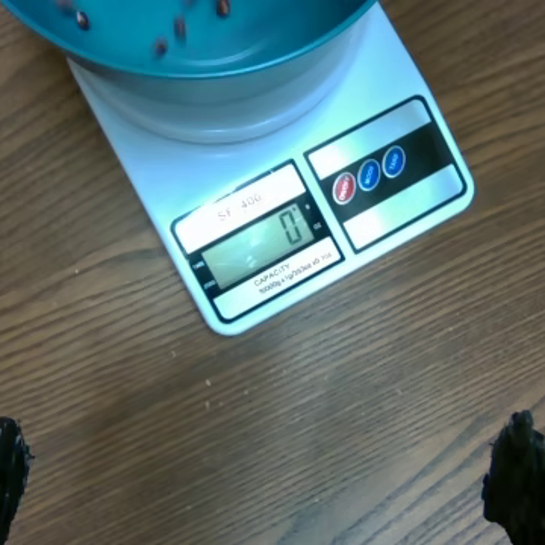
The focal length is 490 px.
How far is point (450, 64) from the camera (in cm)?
26.8
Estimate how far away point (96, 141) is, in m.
0.254
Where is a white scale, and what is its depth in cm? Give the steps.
Location: (280, 206)
Edge pixels: (144, 204), (412, 61)
Size in pixels = √((412 − 144)² + (204 − 61)²) = 304 px
True size ≈ 15.0 cm
Depth = focal length × true size / size in pixels = 490 × 15.0 / 304 = 24.2 cm
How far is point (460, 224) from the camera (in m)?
0.261
